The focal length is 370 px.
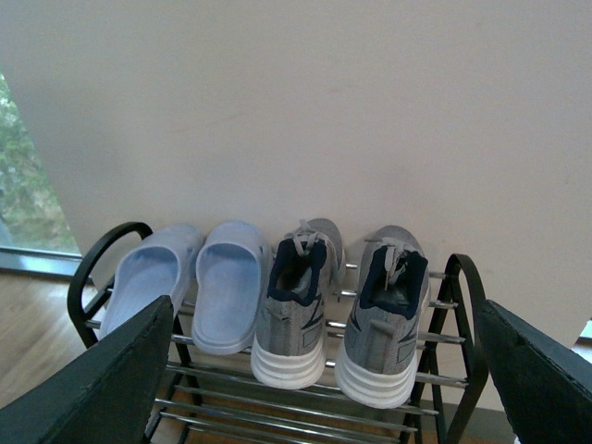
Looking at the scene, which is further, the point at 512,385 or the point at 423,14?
the point at 423,14

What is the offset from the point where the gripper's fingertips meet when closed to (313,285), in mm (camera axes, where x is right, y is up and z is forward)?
(10, -38, 281)

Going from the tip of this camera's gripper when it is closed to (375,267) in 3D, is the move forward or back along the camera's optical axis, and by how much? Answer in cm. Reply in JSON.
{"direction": "forward", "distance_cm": 26.3}

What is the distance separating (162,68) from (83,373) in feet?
1.705

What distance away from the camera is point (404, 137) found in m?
0.497

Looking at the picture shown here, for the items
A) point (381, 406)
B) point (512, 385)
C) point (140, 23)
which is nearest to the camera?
point (512, 385)

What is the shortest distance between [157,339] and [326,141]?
0.460 m

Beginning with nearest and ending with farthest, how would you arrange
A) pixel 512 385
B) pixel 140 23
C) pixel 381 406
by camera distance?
pixel 512 385
pixel 381 406
pixel 140 23

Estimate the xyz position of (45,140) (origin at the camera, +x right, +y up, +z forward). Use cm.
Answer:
(-40.4, 13.9, 58.9)

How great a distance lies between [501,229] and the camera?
539 millimetres

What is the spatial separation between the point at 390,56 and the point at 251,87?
0.184 m

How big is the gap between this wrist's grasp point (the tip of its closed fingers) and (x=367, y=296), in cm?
26.5

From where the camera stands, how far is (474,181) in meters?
0.510

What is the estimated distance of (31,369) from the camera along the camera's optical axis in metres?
1.003

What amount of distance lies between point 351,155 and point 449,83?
15.2 cm

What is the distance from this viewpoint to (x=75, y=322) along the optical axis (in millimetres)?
477

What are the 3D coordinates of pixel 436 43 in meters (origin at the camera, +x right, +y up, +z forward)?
(0.167, 0.218, 0.436)

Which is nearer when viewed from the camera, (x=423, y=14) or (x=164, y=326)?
(x=164, y=326)

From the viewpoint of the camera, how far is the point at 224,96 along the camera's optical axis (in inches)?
20.03

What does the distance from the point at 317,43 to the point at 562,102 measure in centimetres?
30.8

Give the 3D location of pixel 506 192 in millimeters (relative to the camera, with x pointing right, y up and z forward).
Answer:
(293, 47, 510)

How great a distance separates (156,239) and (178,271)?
0.074m

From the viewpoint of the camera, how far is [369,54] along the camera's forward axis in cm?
45.3

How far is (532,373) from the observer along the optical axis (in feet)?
0.255

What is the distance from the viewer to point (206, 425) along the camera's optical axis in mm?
807

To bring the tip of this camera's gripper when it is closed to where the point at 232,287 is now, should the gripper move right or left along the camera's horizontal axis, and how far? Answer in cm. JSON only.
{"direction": "left", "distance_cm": 9.5}

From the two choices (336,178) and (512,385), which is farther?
(336,178)
